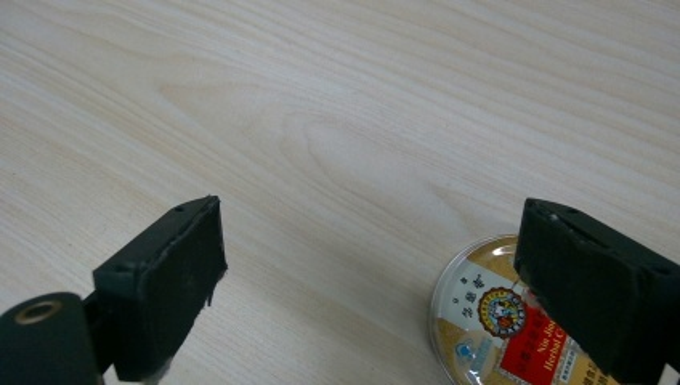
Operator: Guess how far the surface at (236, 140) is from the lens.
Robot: 0.182 meters
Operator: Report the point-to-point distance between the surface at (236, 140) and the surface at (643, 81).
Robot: 0.213 meters
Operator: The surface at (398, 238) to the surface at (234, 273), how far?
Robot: 0.079 meters
